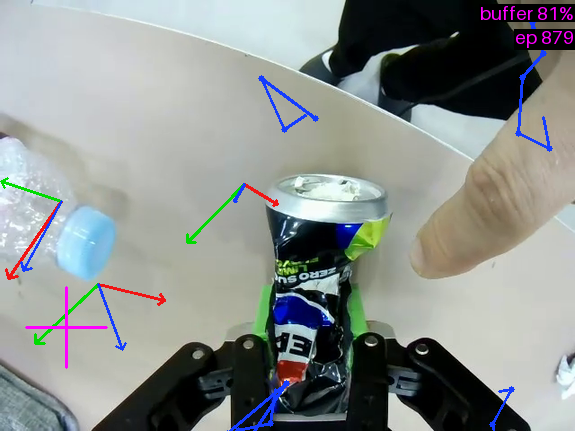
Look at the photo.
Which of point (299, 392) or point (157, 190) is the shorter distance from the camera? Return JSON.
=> {"estimate": "point (299, 392)"}
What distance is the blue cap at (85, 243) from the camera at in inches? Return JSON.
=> {"estimate_in": 4.5}
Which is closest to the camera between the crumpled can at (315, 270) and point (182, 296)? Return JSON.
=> {"estimate": "crumpled can at (315, 270)"}
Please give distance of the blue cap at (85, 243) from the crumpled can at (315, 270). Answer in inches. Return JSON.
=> {"estimate_in": 3.7}
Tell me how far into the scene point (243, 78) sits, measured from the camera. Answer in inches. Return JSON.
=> {"estimate_in": 5.4}
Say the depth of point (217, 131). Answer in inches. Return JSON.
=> {"estimate_in": 5.6}
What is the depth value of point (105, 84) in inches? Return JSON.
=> {"estimate_in": 5.2}
